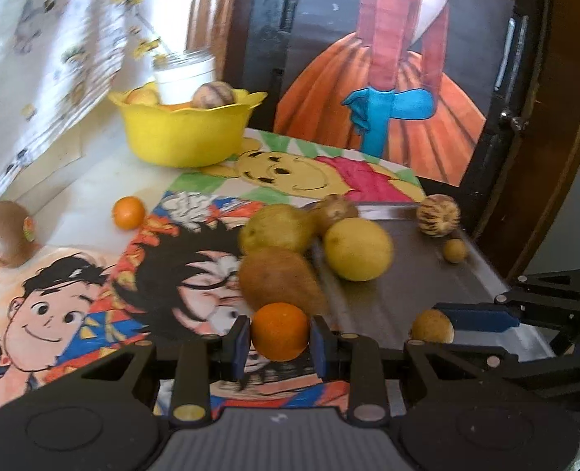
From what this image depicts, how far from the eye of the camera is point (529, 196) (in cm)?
67.4

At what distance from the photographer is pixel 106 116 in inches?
14.56

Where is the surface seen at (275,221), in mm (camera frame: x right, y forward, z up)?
(-11, 242, 11)

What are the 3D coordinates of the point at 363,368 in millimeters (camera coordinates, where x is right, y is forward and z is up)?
(21, 79, -37)

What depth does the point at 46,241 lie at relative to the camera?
0.759 ft

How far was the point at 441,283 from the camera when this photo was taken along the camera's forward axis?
0.284 m

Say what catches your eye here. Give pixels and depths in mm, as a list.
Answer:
- striped round fruit (439,215): 319 mm
- yellow lemon (358,250): 243 mm
- yellow bowl (186,136): 340 mm
- brown pear-shaped fruit (277,279): 194 mm
- cartoon-printed table cover (70,293): 193 mm
- tray (401,289): 269 mm

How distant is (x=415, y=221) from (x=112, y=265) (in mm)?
346

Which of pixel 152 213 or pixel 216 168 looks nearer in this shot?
pixel 152 213

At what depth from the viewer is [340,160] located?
52.1 centimetres

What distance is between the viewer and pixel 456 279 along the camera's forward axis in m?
0.291

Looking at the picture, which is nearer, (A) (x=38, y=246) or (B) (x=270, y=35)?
(A) (x=38, y=246)

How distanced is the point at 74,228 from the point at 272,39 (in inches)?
24.47

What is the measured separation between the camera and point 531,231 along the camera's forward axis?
656 millimetres

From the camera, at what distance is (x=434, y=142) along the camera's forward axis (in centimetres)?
78.3

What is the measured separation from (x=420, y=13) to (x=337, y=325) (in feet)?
2.576

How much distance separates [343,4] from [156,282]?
0.729 meters

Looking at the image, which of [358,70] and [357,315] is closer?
[357,315]
